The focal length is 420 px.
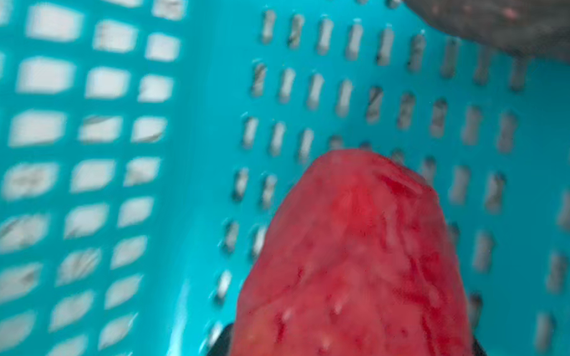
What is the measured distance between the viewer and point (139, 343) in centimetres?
14.1

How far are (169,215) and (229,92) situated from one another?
3.9cm

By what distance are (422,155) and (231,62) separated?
0.061 metres

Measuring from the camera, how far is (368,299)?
2.52 inches

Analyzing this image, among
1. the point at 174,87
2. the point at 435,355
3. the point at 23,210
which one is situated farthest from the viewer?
the point at 174,87

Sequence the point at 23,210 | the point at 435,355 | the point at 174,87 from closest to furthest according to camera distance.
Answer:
the point at 435,355, the point at 23,210, the point at 174,87

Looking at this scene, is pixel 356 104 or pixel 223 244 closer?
pixel 356 104

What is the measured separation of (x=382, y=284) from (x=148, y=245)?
0.086 metres

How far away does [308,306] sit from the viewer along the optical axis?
0.065 m

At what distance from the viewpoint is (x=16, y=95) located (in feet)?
0.303

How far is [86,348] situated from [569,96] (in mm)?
139

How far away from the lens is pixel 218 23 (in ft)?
0.406

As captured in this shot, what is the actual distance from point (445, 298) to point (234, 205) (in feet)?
0.247

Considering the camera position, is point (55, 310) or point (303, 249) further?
point (55, 310)

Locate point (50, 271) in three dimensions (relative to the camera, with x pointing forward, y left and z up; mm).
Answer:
(111, 53, -19)

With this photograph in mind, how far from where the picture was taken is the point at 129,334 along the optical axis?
5.42 inches

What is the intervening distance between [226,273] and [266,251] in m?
0.061

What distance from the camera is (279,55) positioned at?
0.392 feet

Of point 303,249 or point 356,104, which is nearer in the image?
point 303,249

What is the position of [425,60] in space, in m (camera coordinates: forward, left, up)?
(0.105, -0.038, 0.030)

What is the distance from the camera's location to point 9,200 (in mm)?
99

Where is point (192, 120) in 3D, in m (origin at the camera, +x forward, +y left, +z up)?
(0.129, 0.026, 0.017)

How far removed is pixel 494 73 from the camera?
99mm
